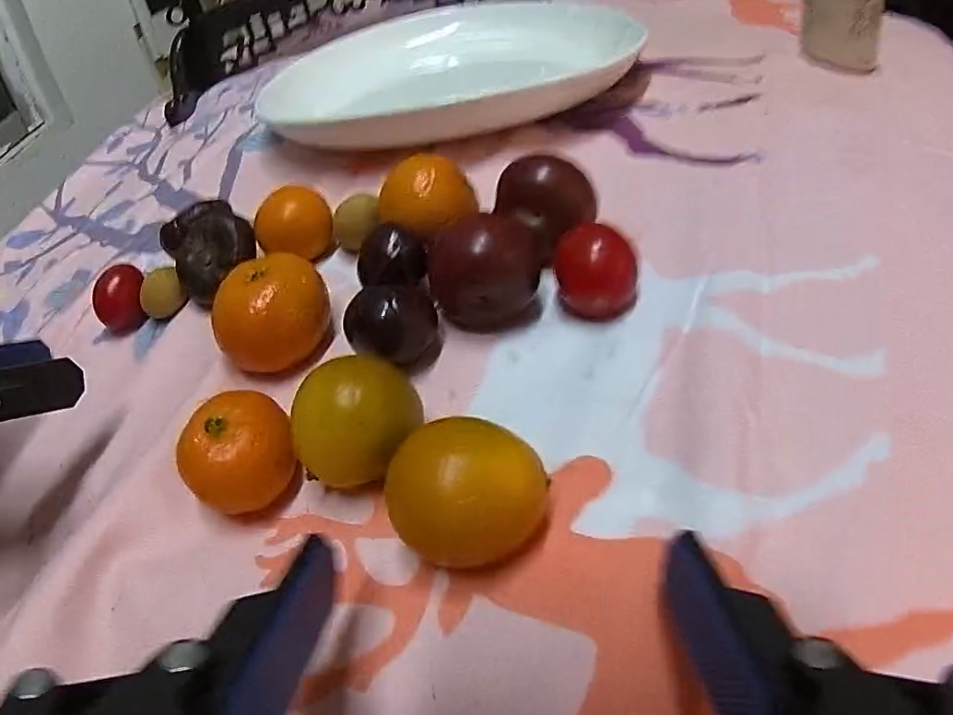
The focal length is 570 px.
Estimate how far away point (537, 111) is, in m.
0.26
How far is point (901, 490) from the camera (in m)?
0.13
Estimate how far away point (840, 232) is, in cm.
19.7
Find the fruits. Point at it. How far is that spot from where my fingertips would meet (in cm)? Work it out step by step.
Where the fingertips would meet: pixel (507, 552), depth: about 12.9 cm
Fruits: pixel (363, 310), depth: about 17.4 cm
Ahead = object depth - fingertip depth = 17.4 - 12.9 = 4.5 cm
Right of the fingertips: about -4.5 cm
Down from the fingertips: about -6.3 cm
Straight-line distance = sqrt(ahead^2 + right^2 + down^2) = sqrt(4.5^2 + (-4.5)^2 + (-6.3)^2) = 9.0 cm
